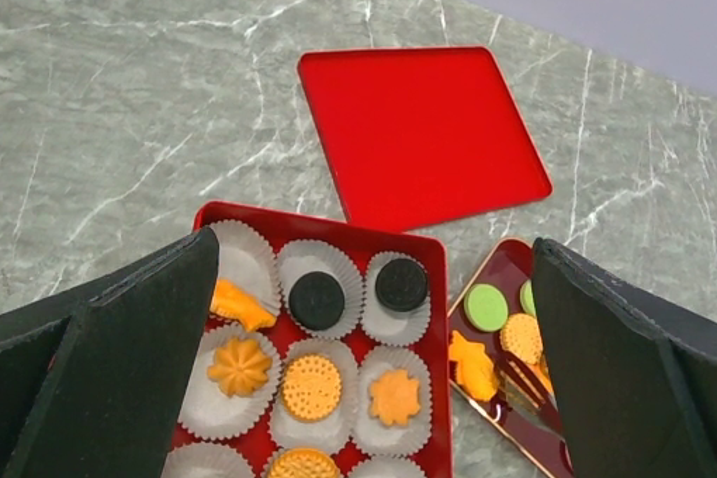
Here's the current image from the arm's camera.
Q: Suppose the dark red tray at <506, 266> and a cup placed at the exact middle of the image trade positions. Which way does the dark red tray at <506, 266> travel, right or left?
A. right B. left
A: B. left
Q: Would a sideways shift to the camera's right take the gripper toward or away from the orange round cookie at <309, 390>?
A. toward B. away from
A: B. away from
